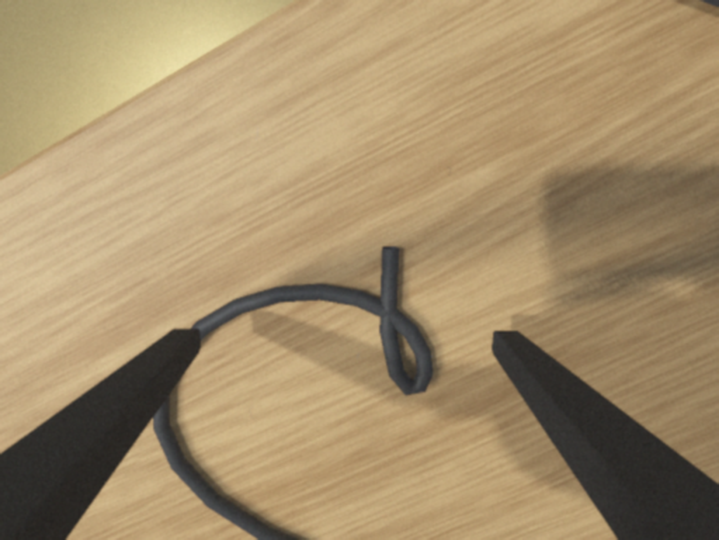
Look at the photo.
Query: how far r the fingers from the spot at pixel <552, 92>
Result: 9.7 cm.
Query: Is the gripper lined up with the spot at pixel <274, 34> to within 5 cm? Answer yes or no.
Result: No.
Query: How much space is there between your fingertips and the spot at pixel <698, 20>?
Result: 13.8 cm.
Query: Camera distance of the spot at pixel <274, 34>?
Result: 12.8 cm.
